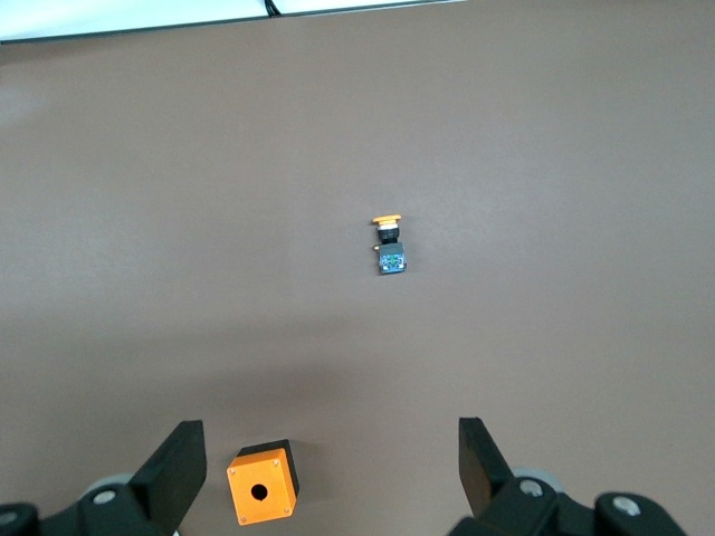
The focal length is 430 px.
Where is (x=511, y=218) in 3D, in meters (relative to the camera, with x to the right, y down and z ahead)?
(0.209, -0.071, 0.598)

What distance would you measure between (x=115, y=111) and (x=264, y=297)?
34.1cm

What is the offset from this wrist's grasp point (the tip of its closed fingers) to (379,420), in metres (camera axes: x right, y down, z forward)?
(0.038, 0.154, 0.449)

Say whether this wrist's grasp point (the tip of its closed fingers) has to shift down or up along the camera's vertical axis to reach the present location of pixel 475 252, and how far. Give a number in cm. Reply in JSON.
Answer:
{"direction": "up", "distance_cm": 8.3}

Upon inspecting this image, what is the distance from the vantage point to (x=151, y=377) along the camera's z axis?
0.621 meters

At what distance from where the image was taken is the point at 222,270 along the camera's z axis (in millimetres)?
613

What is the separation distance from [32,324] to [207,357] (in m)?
0.262

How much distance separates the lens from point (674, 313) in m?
0.593

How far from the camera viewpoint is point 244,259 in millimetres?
612

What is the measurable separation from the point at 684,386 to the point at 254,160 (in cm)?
67.9

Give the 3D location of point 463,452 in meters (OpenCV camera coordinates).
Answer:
(0.035, 0.062, 0.145)

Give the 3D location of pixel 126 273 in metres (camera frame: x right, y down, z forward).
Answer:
(-0.335, 0.005, 0.618)

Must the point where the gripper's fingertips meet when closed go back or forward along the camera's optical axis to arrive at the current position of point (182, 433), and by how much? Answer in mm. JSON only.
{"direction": "back", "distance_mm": 26}

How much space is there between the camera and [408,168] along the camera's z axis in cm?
60.1

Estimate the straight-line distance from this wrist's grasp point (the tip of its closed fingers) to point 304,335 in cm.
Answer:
45.5

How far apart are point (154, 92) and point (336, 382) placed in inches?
19.16

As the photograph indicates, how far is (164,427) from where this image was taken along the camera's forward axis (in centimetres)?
62.2

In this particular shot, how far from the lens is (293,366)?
614mm

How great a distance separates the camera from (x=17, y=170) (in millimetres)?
618

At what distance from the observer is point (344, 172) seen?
60.4 cm

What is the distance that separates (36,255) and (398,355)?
1.779 feet

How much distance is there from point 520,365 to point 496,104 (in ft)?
1.196
